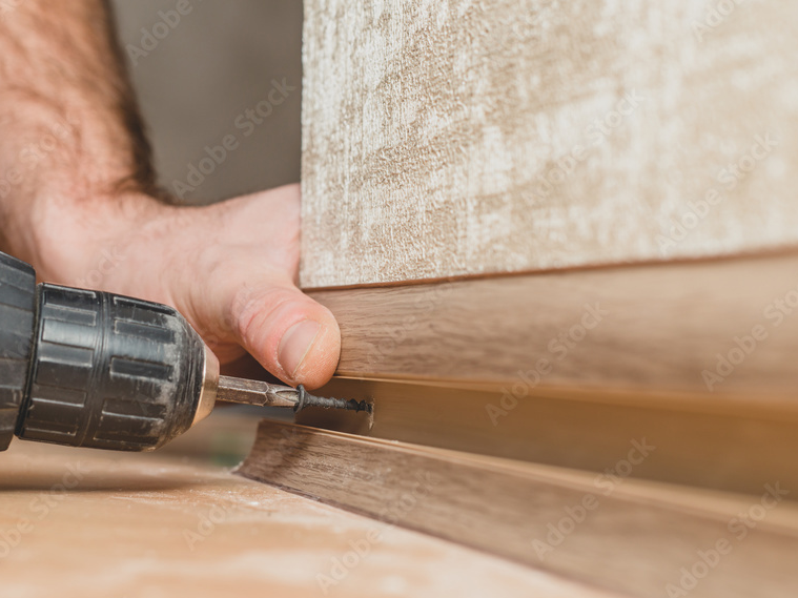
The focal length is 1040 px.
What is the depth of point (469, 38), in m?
0.291
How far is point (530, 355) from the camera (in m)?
0.269
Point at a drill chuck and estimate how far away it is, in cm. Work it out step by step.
Location: (113, 373)
Opposite edges: (31, 363), (216, 386)
Apparent size = sqrt((216 - 31)^2 + (386 - 363)^2) = 186 px
Physical size ≈ 5.5 cm
Depth = focal length * physical size / apparent size = 1040 * 5.5 / 186 = 30.8 cm
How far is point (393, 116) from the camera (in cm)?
32.4
